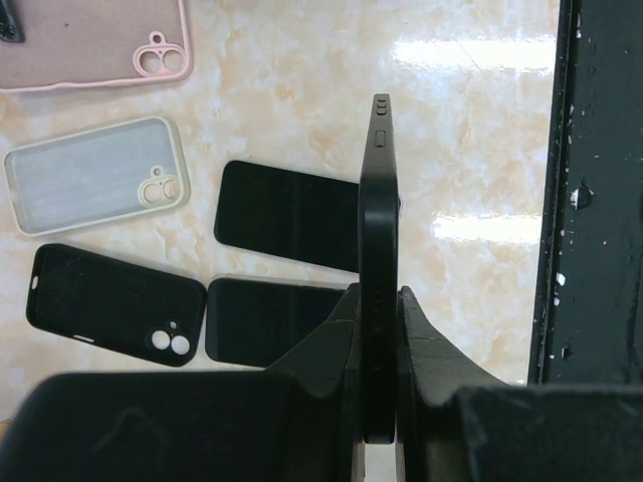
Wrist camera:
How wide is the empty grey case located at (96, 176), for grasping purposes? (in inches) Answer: 3.0 inches
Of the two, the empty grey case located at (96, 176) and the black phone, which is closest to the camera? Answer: The black phone
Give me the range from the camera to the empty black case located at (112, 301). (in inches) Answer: 14.5 inches
